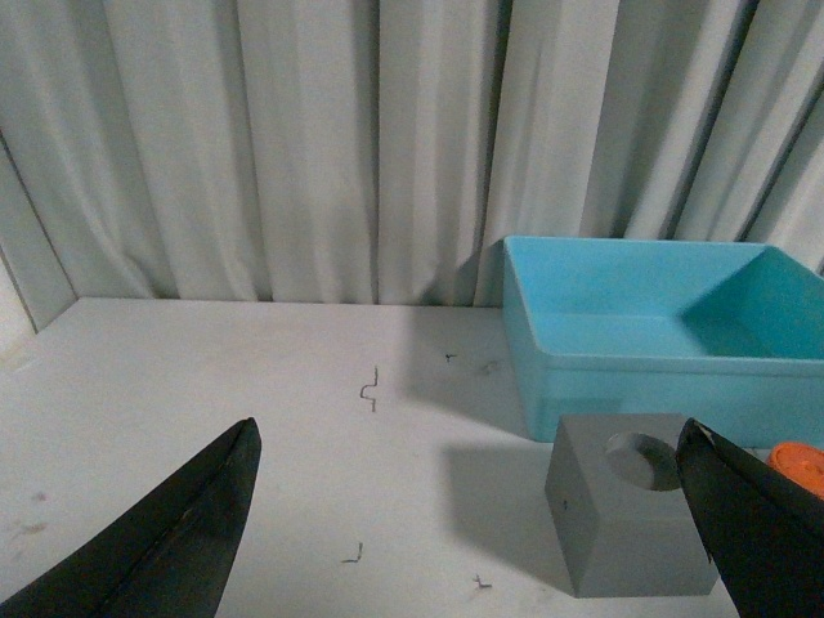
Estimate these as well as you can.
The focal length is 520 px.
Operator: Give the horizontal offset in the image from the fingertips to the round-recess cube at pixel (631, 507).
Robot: Right 12.1cm.
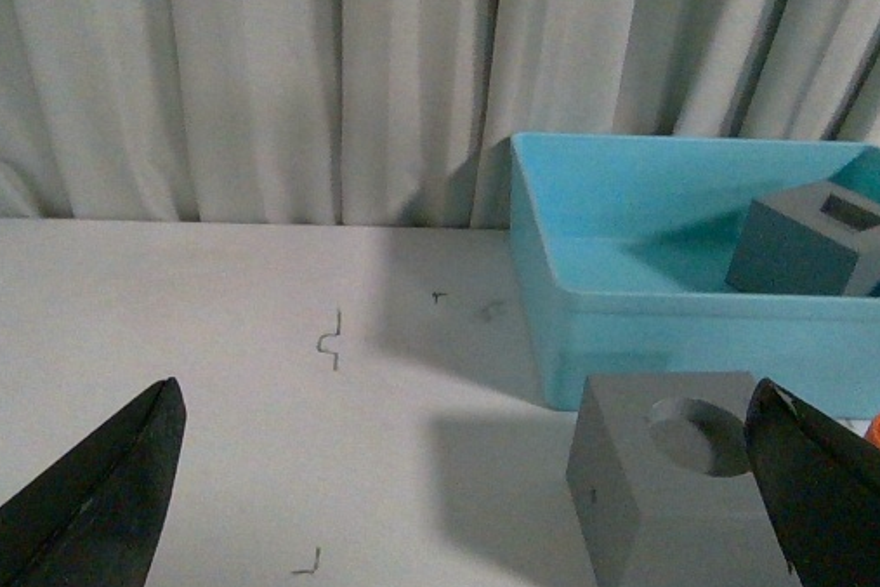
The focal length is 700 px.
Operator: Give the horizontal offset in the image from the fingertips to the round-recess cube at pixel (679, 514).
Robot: Right 11.6cm.
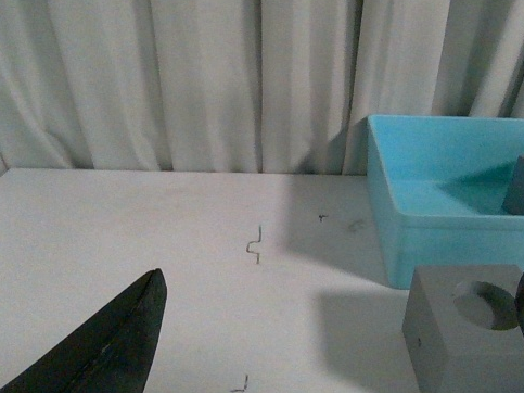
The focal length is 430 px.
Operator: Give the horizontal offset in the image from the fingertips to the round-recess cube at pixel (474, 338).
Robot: Right 12.0cm.
